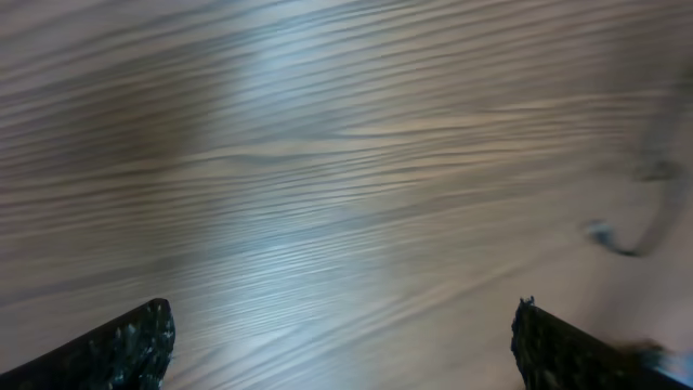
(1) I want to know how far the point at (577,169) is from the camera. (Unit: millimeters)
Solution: Maybe 351 mm.
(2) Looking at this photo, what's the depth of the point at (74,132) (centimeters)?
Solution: The camera is 21 cm from the point at (74,132).
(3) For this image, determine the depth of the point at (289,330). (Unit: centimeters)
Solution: Around 31 cm.
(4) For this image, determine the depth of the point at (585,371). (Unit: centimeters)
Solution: Roughly 7 cm.
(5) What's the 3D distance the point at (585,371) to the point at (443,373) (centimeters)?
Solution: Around 36 cm.
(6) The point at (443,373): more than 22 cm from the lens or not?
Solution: Yes.
